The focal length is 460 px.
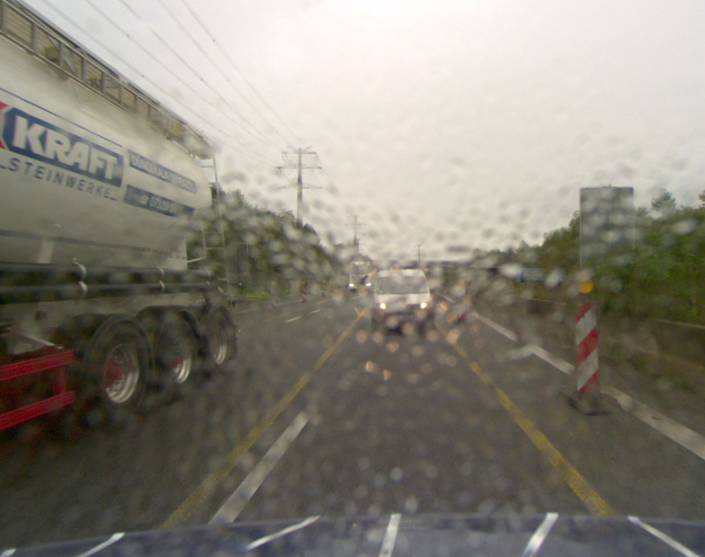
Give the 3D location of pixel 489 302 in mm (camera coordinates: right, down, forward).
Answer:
(6522, 1119, 21001)

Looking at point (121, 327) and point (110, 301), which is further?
point (121, 327)

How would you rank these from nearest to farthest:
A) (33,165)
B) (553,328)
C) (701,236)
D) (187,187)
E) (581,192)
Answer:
(33,165)
(187,187)
(581,192)
(553,328)
(701,236)

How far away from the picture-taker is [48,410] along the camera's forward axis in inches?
160

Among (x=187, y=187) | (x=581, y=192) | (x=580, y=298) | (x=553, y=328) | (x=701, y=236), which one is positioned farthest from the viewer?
(x=701, y=236)

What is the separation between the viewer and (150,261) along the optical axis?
5841 millimetres

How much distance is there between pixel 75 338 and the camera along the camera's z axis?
478 cm

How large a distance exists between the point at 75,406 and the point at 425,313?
31.2ft

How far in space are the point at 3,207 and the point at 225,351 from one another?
14.8 ft

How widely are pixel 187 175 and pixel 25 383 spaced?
3.38 meters

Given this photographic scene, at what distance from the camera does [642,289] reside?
683cm

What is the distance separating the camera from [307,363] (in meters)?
9.38

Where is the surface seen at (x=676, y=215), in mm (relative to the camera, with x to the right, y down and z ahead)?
(55348, -10601, 73457)

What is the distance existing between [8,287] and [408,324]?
934cm

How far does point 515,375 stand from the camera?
738 centimetres

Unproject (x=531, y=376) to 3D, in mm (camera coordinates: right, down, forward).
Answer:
(2927, 1580, 7199)

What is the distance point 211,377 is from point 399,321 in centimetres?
603

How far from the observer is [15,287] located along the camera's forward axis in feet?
13.3

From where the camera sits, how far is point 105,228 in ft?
15.8

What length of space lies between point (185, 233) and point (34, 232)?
2.49 meters

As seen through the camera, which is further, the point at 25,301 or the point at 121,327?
the point at 121,327

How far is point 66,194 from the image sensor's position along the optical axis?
423 centimetres

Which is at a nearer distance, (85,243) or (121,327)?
(85,243)
